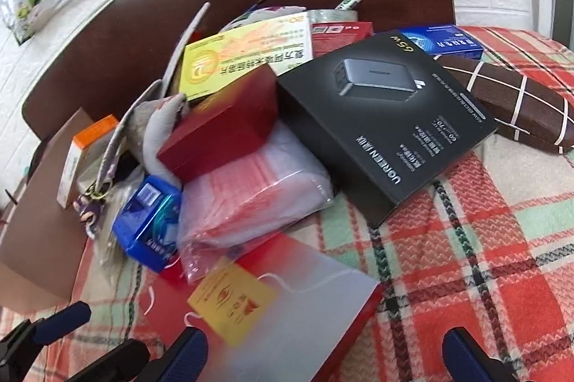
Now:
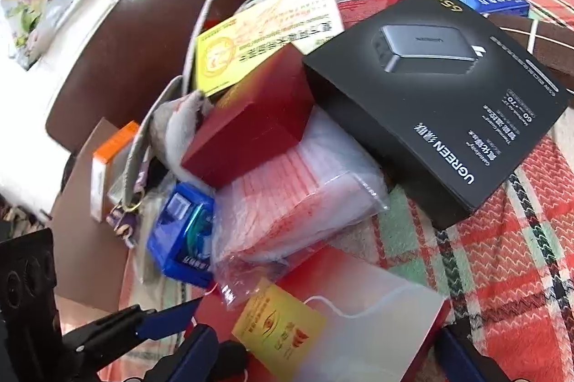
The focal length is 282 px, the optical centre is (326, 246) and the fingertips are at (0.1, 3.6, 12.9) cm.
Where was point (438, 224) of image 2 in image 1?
[372, 223]
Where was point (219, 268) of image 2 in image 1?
[184, 245]
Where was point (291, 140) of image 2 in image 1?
[257, 143]
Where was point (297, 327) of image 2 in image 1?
[249, 298]
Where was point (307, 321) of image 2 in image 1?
[258, 294]
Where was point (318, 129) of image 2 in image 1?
[279, 138]
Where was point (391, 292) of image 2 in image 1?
[332, 274]
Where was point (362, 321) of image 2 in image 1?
[306, 296]
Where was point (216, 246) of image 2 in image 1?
[183, 227]
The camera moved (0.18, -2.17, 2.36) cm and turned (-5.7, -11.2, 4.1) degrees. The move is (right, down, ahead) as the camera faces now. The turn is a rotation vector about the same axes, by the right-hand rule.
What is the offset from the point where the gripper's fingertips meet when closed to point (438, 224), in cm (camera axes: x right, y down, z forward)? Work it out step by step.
Match in image 1: (372, 223)
Lens distortion: small
Without the rotation = (372, 223) rotated by (5.7, 11.2, -4.1) degrees = (429, 187)
Disparity in y = 187 − 224 = -37 px
Pixels from centre = 187 − 246 = -59 px
Depth = (focal length × move down − pixels from centre × move ahead) / disparity = (282 × (-2.17) − (-59) × 2.36) / (-37) = (-611.94 − (-139.24)) / (-37) = -472.7 / (-37) = 12.8 cm
Right of the camera ≈ 5.4 cm
Down from the camera ≈ -1.1 cm
From the fingertips = (right, down, depth) − fingertips = (5.4, -1.1, 12.8) − (0.1, 3.6, 12.9) = (5.3, -4.7, -0.1) cm
Between the fingers? no
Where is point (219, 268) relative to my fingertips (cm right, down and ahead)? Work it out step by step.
Match in image 1: (184, 245)
Lens distortion: significant, but it mostly cancels in the depth
Without the rotation = (184, 245) rotated by (5.7, 11.2, -4.1) degrees = (247, 225)
Disparity in y = 225 − 268 = -43 px
Pixels from centre = 225 − 246 = -21 px
Depth = (focal length × move down − pixels from centre × move ahead) / disparity = (282 × (-2.17) − (-21) × 2.36) / (-43) = (-611.94 − (-49.56)) / (-43) = -562.38 / (-43) = 13.1 cm
Right of the camera ≈ -5.2 cm
Down from the camera ≈ 1.1 cm
From the fingertips = (right, down, depth) − fingertips = (-5.2, 1.1, 13.1) − (0.1, 3.6, 12.9) = (-5.3, -2.5, 0.2) cm
Between the fingers? no
